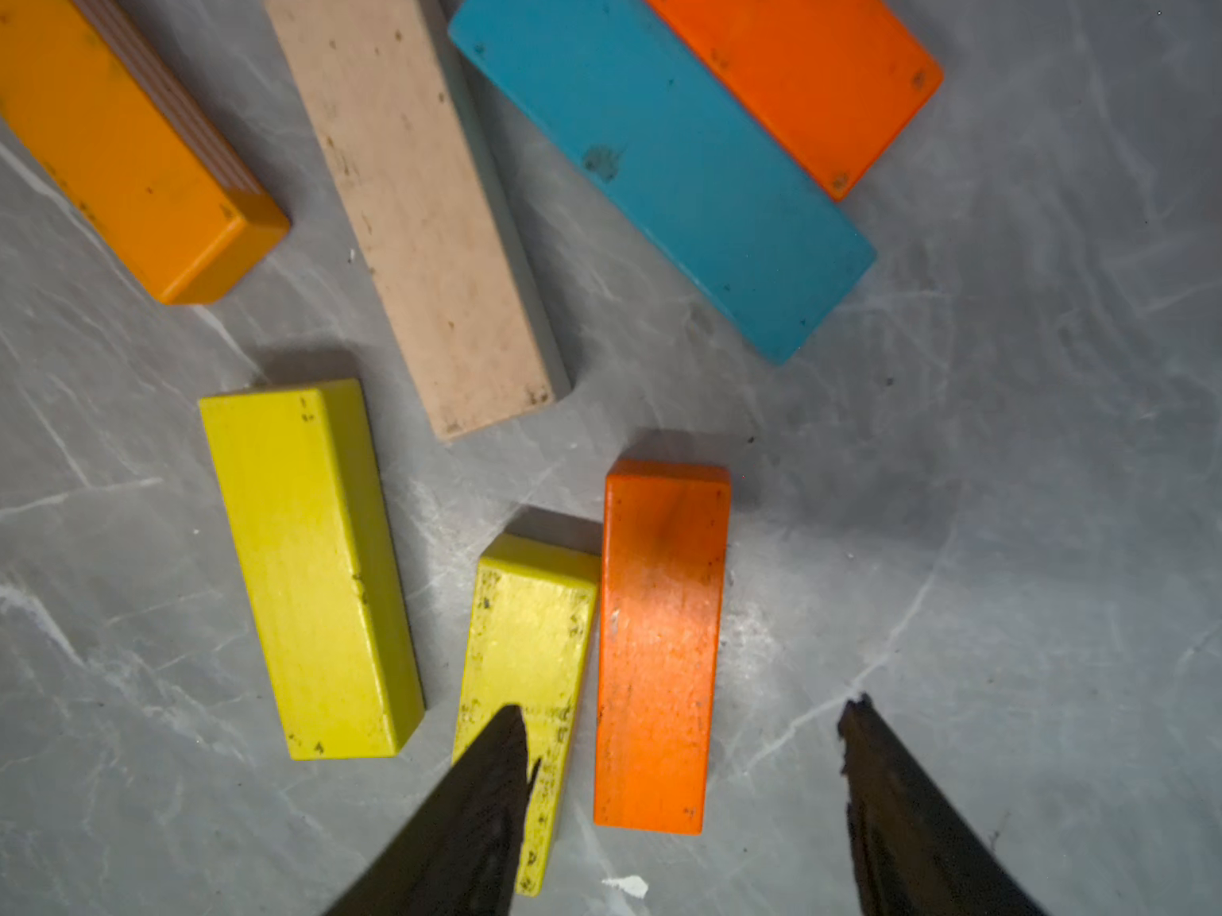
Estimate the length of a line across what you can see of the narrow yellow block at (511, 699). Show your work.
Physical size ≈ 2.9 cm
Opposite edges: (461, 692), (577, 709)
Apparent size = √((577 − 461)² + (709 − 692)²) = 117 px
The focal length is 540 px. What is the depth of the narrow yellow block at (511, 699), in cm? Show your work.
Depth = focal length × physical size / apparent size = 540 × 2.9 / 117 = 13.4 cm
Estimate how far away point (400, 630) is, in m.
0.142
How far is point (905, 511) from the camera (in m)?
0.134
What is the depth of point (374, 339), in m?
0.133
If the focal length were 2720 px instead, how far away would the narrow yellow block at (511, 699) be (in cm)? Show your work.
Depth = focal length × physical size / apparent size = 2720 × 2.9 / 117 = 67.4 cm
